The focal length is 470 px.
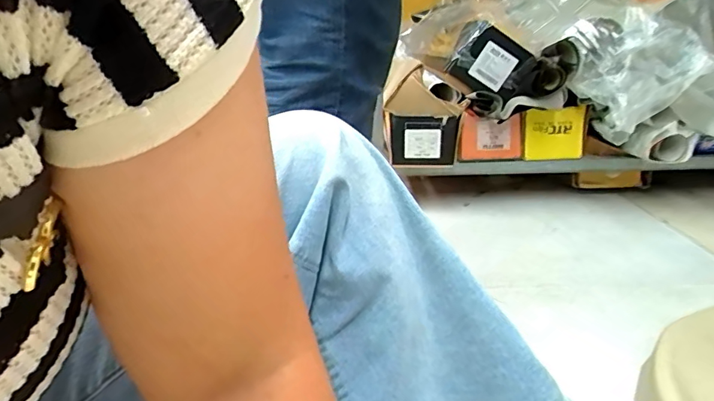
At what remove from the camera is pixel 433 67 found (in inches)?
56.52

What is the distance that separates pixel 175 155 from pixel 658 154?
141.1 centimetres

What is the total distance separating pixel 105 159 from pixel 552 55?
129.1 centimetres

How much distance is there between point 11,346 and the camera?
0.150 meters

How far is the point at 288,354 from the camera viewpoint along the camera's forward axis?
0.696 feet

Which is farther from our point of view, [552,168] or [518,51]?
[552,168]

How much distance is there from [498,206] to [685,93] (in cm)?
54.9

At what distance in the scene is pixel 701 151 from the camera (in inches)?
53.20

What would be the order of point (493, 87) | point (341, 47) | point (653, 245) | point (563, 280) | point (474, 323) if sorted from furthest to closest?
point (493, 87), point (653, 245), point (563, 280), point (341, 47), point (474, 323)

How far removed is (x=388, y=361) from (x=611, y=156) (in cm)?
129.0

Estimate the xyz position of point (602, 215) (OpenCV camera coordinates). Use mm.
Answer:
(676, 42, 1300)

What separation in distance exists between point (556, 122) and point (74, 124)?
136.8cm

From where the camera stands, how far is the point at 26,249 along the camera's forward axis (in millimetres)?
150

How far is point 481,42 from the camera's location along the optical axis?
4.360 ft

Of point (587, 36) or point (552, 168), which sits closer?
point (587, 36)

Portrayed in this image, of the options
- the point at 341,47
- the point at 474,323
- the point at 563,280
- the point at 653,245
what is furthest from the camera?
the point at 653,245

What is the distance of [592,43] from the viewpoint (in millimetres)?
1214

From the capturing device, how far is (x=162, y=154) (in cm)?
15.3

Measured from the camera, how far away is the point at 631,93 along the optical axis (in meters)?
1.180

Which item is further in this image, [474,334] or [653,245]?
[653,245]

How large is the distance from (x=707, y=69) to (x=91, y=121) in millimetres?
1355

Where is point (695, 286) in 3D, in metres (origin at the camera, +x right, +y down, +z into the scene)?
(0.692, 0.177, 0.967)

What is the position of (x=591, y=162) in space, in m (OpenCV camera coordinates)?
(0.675, -0.109, 1.362)
